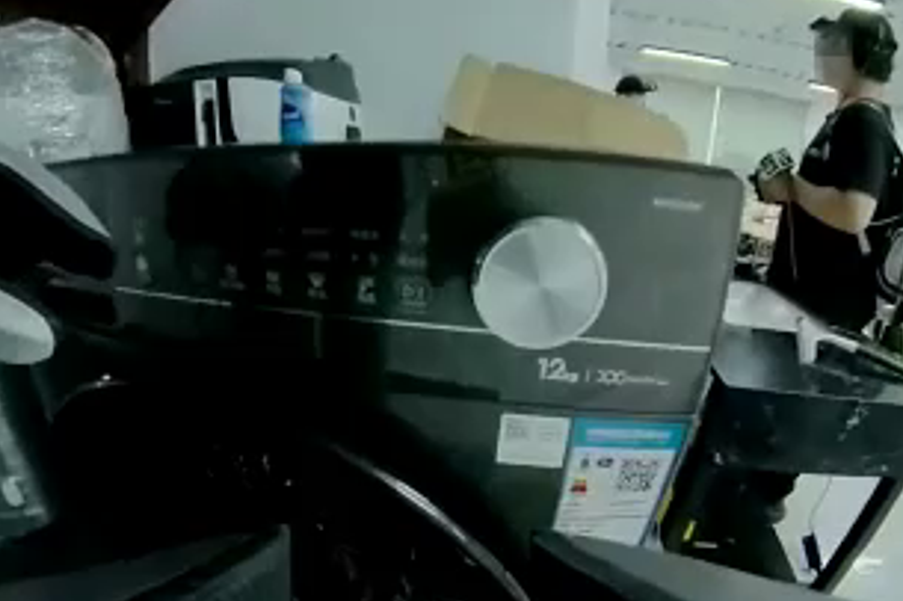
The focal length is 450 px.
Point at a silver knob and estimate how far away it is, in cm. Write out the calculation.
Location: (537, 282)
Opposite edges: (472, 284), (608, 284)
Apparent size = 608 − 472 = 136 px
Real size ≈ 6.5 cm
Distance from the camera = focal length × real size / apparent size = 450 × 6.5 / 136 = 21.5 cm
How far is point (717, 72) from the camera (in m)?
4.248
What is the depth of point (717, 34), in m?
3.499
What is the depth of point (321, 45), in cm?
148.5
